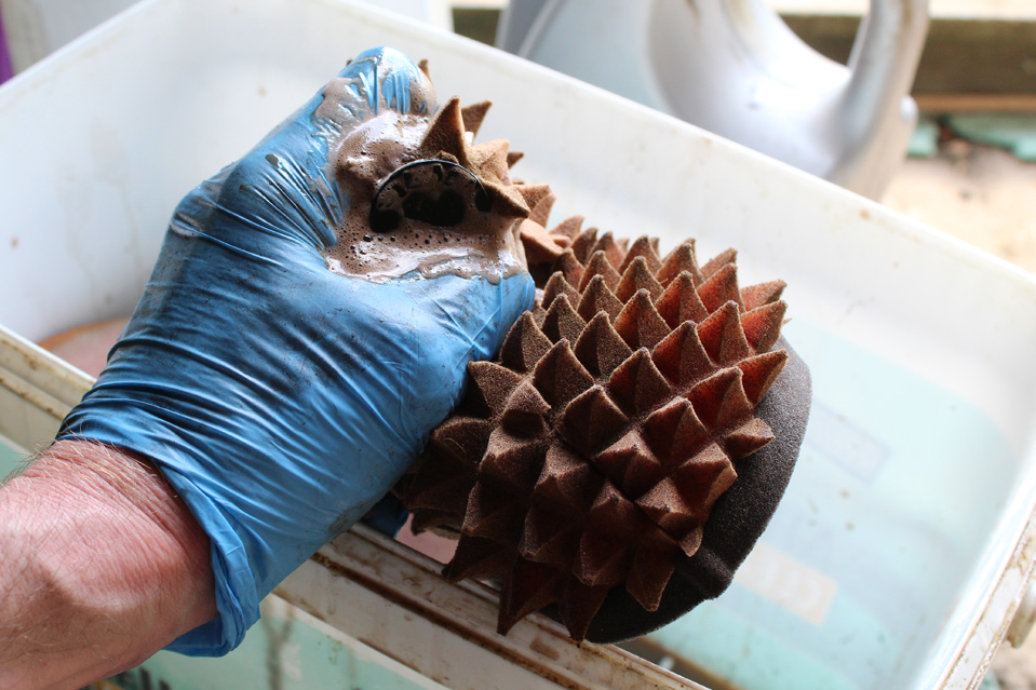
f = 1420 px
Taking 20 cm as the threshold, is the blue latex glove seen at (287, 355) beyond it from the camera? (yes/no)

Yes

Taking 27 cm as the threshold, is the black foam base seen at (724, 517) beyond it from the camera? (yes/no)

Yes

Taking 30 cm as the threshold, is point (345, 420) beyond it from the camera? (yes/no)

Yes

